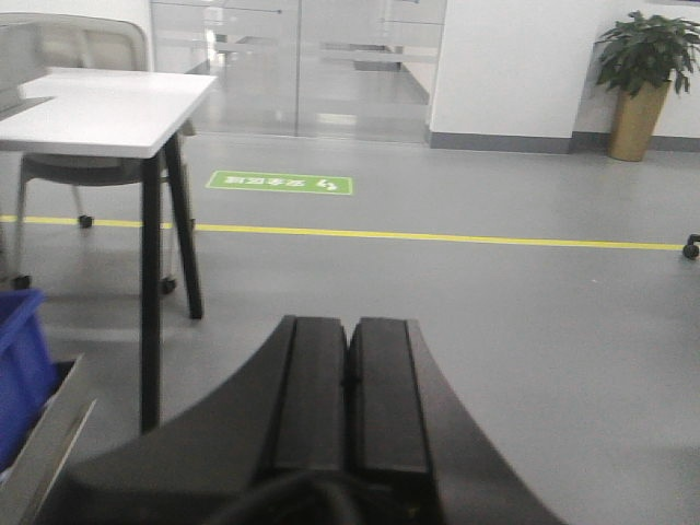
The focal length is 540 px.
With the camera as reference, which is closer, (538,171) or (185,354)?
(185,354)

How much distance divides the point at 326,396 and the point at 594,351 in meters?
1.931

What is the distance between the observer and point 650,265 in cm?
230.3

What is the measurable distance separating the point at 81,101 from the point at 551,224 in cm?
218.0

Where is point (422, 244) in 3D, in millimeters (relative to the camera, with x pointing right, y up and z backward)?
(379, -27, -2393)

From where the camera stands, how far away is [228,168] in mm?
3102

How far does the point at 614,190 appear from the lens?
3149 millimetres

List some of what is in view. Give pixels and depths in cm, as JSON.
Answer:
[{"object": "blue bin", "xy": [22, 372], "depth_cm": 111.2}, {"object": "metal shelf", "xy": [49, 436], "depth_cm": 119.9}]

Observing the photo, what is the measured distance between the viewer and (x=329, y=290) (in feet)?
6.651

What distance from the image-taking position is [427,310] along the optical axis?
195.9 cm

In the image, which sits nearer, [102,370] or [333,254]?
[102,370]

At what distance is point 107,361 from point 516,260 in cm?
165.1

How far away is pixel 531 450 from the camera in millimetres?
1386

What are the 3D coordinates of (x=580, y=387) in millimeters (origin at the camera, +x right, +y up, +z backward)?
(724, -446, -1622)

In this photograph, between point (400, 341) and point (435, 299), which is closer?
point (400, 341)

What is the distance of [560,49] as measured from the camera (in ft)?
11.129

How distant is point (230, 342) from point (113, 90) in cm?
80.5

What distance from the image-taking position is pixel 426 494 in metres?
0.073
